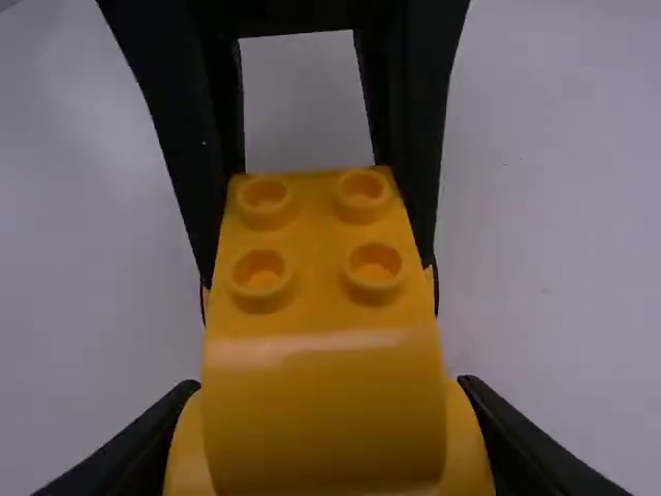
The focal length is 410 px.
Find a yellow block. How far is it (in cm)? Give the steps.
Pixel: (324, 397)
Edges: (205, 336), (435, 328)
Span in pixels = √((435 - 205)² + (336 - 328)²) = 230 px
Physical span ≈ 3.7 cm
Depth = focal length × physical span / span in pixels = 410 × 3.7 / 230 = 6.6 cm
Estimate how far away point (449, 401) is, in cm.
7.6
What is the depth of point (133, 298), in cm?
13.3
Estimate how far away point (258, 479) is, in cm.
6.2
